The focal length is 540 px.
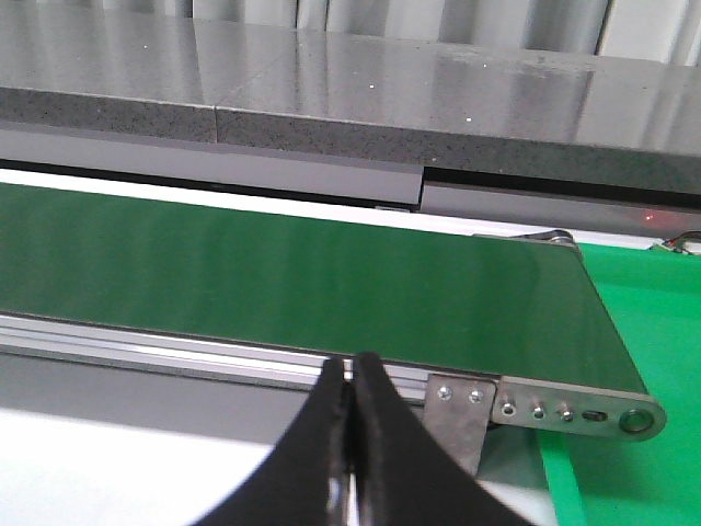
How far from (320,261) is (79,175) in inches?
15.78

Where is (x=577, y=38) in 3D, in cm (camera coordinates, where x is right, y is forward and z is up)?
(45.5, 107.3, 41.7)

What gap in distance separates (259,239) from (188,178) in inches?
10.62

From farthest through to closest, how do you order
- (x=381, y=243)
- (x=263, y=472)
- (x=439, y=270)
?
1. (x=381, y=243)
2. (x=439, y=270)
3. (x=263, y=472)

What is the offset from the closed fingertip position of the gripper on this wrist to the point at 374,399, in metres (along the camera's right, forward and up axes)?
(0.002, -0.025, 0.007)

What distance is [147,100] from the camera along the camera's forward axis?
55.7 cm

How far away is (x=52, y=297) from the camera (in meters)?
0.30

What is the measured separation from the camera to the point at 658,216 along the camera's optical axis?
576 millimetres

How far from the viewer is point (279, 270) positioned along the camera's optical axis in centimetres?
34.4

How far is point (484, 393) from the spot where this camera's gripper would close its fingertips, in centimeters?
17.4

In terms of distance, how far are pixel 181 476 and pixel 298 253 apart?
149 mm

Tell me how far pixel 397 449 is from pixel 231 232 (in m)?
0.32

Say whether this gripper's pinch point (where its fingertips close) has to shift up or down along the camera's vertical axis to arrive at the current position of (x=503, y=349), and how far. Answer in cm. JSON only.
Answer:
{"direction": "down", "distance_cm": 2.1}

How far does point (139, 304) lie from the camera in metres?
0.30

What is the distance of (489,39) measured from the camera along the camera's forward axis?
1.07m

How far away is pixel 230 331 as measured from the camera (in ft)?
0.94

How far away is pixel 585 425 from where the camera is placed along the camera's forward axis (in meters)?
0.27

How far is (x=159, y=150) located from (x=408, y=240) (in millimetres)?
338

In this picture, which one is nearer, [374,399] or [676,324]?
[374,399]

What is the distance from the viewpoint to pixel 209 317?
29.7 centimetres

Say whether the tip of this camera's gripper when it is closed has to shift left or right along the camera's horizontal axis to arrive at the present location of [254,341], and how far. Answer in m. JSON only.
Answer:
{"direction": "left", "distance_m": 0.051}

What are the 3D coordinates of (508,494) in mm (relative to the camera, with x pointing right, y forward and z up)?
(88, 295, -133)

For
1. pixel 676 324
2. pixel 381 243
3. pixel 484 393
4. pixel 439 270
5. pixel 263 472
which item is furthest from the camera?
pixel 676 324

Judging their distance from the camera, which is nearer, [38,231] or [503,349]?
[503,349]

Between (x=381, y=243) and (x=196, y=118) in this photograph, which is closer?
(x=381, y=243)

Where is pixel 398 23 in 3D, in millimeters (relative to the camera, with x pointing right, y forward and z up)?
(100, 1055, 441)

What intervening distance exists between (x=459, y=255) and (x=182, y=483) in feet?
0.73
